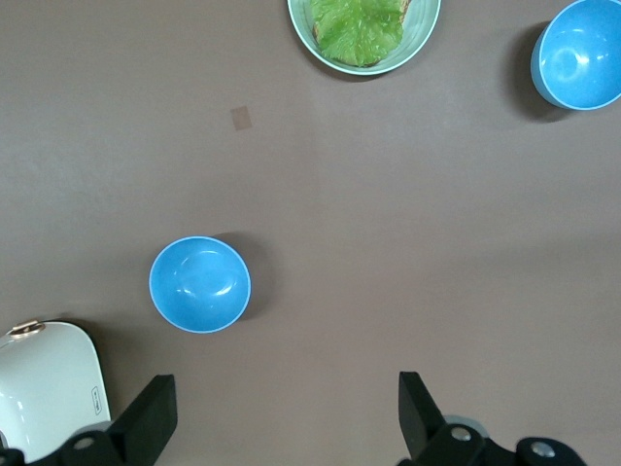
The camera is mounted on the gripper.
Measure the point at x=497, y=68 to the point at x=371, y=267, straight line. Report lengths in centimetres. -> 33.1 cm
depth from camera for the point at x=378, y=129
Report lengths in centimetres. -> 53.3 cm
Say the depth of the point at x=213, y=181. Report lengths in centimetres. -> 53.7 cm
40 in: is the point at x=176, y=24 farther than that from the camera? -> no
